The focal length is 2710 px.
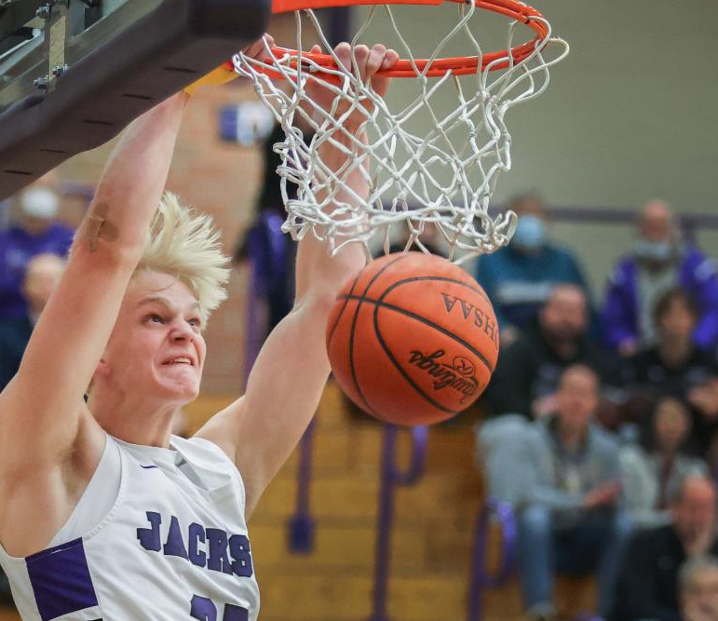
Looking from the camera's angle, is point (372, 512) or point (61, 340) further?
point (372, 512)

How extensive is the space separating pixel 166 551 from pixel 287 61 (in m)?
1.21

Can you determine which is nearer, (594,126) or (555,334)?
(555,334)

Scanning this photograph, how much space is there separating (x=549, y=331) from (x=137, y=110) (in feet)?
32.3

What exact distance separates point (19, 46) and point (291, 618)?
25.3 feet

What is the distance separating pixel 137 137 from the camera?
448 centimetres

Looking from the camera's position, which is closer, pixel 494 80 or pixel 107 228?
pixel 107 228

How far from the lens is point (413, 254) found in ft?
18.4

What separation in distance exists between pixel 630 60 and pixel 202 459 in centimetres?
1362

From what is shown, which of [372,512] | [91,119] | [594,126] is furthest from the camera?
[594,126]

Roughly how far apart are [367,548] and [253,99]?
6.06 m

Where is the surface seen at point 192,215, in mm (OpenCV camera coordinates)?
(-366, -208, 5938)

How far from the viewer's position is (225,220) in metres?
17.9

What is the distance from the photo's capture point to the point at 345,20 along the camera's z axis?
1590 centimetres

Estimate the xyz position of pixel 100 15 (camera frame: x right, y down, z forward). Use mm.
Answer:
(-389, -444, 4073)

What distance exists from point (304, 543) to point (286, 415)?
23.5 ft

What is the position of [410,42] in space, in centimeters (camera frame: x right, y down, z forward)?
(25, -131, 1318)

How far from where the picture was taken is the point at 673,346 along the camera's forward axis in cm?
1438

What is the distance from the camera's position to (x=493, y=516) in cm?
1274

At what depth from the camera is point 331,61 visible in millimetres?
5557

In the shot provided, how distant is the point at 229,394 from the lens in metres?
17.2

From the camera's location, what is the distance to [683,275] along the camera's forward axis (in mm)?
15627

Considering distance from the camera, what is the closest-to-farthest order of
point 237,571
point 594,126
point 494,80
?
1. point 237,571
2. point 494,80
3. point 594,126
